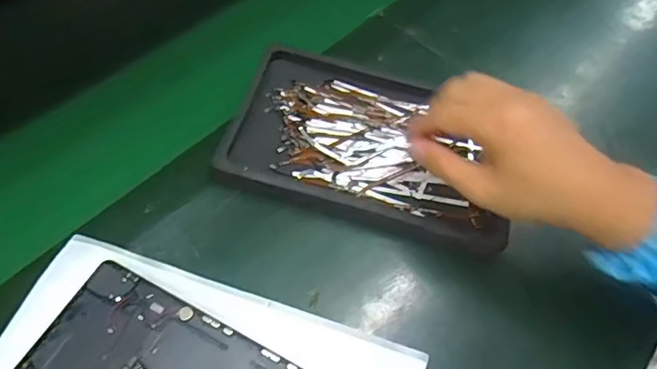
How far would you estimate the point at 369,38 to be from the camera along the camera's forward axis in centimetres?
52.4

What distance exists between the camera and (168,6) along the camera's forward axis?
2.216 ft

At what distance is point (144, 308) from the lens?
353mm

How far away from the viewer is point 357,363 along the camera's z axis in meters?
0.347

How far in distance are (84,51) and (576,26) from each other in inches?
24.27

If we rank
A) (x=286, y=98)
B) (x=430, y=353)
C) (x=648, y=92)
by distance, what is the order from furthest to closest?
(x=648, y=92), (x=286, y=98), (x=430, y=353)

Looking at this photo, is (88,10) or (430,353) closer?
(430,353)

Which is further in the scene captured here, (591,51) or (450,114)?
(591,51)

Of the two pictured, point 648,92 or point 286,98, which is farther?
point 648,92

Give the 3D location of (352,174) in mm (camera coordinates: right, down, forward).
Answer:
(21, -9, 419)

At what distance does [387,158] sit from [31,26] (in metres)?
0.493

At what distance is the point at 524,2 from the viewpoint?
0.580 m

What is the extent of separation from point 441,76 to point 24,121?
0.505m

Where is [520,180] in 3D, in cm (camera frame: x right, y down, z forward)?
(12.8, -0.3, 32.5)

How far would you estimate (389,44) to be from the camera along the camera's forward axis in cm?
52.8

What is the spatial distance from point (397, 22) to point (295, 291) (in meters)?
0.330

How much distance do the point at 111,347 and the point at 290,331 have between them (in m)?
0.123

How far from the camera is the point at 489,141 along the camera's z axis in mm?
327

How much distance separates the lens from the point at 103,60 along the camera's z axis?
2.151 ft

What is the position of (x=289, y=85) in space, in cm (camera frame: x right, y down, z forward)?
(-3.7, -9.4, 46.3)

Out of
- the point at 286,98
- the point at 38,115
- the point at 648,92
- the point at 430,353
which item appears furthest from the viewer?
the point at 38,115

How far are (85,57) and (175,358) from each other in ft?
1.545

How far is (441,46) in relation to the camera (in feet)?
1.777
